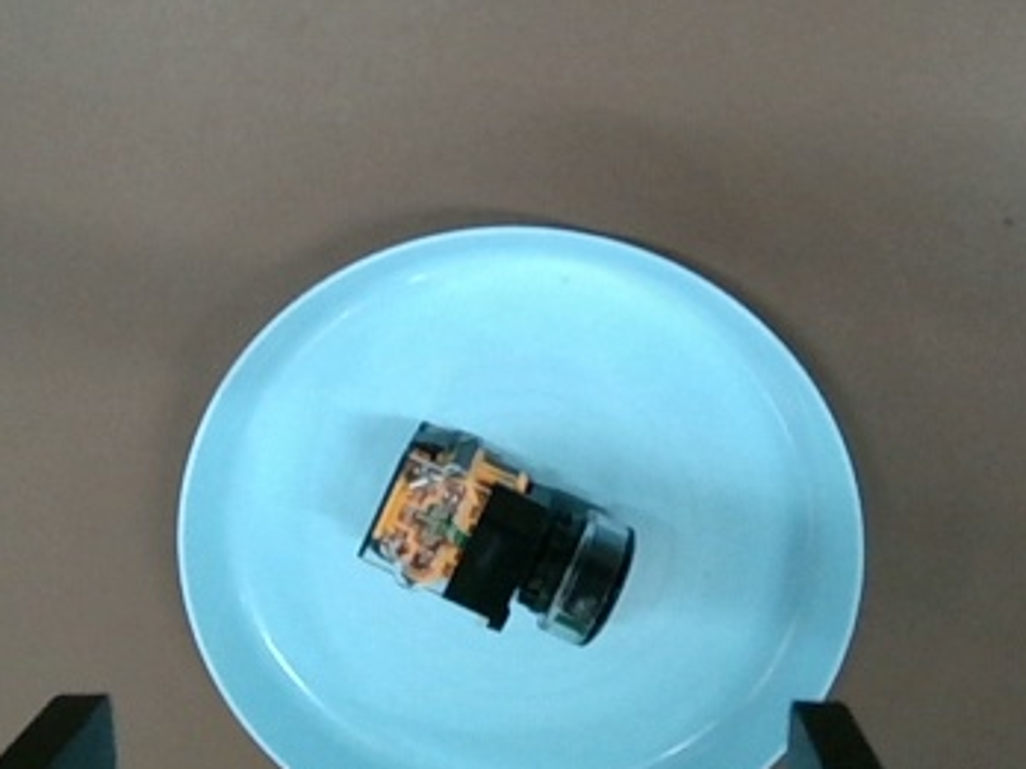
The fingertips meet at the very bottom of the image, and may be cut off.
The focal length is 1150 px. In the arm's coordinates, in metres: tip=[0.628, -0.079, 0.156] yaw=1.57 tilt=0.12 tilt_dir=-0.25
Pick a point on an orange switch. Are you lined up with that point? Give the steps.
Orange switch: pixel (496, 537)
Going straight down, the gripper lands at: (501, 442)
Offset right in the picture ~ 0.000 m
Offset up in the picture ~ -0.018 m
Picture right, in the arm's axes = (cos(yaw), sin(yaw)) = (cos(1.57), sin(1.57)) = (0.001, 1.000)
Picture up, in the arm's axes = (-sin(yaw), cos(yaw)) = (-1.000, 0.001)
Move = offset right * picture right + offset up * picture up = 0.000 * (0.001, 1.000) + (-0.018) * (-1.000, 0.001) = (0.018, 0.000) m
Goal = tip + move = (0.628, -0.079) + (0.018, 0.000) = (0.646, -0.079) m
Distance to move = sqrt(0.018**2 + 0.000**2) = 0.018 m
Lined up (within 0.02 m)? 0.018 < 0.02, so yes
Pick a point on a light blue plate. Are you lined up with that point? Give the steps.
Light blue plate: pixel (691, 375)
Going straight down, the gripper lands at: (501, 442)
Offset right in the picture ~ 0.052 m
Offset up in the picture ~ 0.019 m
Picture right, in the arm's axes = (cos(yaw), sin(yaw)) = (cos(1.57), sin(1.57)) = (0.001, 1.000)
Picture up, in the arm's axes = (-sin(yaw), cos(yaw)) = (-1.000, 0.001)
Move = offset right * picture right + offset up * picture up = 0.052 * (0.001, 1.000) + 0.019 * (-1.000, 0.001) = (-0.019, 0.052) m
Goal = tip + move = (0.628, -0.079) + (-0.019, 0.052) = (0.609, -0.027) m
Distance to move = sqrt((-0.019)**2 + 0.052**2) = 0.055 m
Lined up (within 0.02 m)? 0.055 >= 0.02, so no
